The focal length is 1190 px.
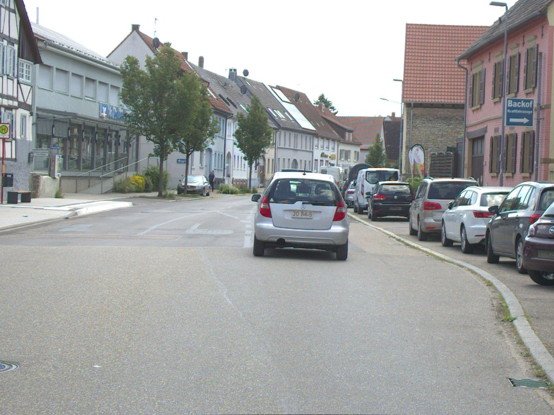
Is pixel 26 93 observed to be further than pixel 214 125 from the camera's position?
No

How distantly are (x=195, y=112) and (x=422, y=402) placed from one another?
61.7m

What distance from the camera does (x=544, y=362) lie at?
10294mm

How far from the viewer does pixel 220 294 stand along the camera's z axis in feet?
50.0

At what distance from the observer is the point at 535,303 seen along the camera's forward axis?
49.9 ft

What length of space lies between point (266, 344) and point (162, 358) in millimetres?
1301

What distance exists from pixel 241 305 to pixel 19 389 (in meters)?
5.70

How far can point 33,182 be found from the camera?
50.2 m

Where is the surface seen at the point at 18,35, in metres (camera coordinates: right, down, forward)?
(-10.23, -6.79, 47.10)

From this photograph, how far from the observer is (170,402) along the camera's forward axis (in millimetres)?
8024

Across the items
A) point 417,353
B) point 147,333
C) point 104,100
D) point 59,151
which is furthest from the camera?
point 104,100

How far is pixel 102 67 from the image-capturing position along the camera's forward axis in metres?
73.4

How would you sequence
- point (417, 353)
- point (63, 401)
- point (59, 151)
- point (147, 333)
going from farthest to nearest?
point (59, 151)
point (147, 333)
point (417, 353)
point (63, 401)

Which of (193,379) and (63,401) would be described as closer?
(63,401)

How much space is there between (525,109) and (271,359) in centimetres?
3310

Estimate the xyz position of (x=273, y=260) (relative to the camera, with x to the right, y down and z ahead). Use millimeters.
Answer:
(-64, 942, 21074)

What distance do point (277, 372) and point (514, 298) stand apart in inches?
288

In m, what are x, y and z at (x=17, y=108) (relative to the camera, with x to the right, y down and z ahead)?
(-10.35, -3.91, 47.42)

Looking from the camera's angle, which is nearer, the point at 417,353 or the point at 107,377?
the point at 107,377

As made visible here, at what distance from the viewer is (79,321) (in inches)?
477

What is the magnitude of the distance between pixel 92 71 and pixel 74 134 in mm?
5269

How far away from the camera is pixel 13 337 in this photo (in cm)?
1094

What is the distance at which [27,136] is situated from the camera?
49162 millimetres
